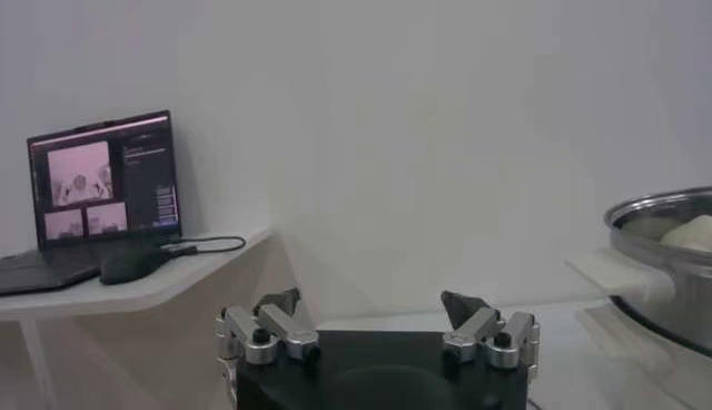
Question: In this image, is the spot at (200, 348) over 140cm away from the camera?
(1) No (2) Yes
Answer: (1)

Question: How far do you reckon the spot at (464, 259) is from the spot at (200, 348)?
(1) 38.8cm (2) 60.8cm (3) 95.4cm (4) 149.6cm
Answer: (2)

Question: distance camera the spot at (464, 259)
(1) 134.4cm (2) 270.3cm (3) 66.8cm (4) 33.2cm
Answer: (3)

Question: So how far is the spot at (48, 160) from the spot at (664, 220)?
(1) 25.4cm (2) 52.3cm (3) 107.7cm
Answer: (3)

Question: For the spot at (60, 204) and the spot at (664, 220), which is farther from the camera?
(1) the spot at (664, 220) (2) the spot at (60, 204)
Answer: (2)

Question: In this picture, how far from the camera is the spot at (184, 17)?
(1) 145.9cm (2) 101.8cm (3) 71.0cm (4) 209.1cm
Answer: (3)

